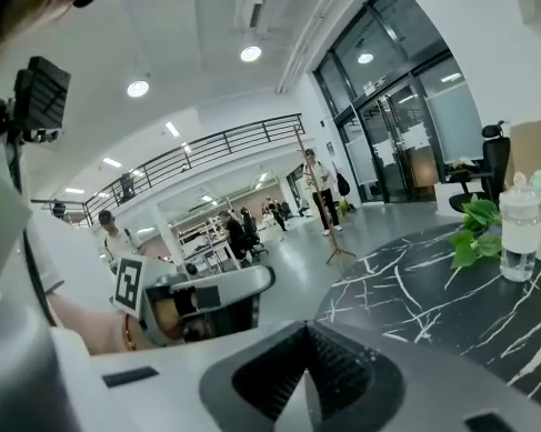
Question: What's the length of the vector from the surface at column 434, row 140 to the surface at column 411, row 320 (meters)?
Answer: Approx. 3.59 m

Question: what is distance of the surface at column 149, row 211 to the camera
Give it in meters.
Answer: Approx. 4.43 m

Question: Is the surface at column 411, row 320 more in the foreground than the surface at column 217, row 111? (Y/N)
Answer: Y

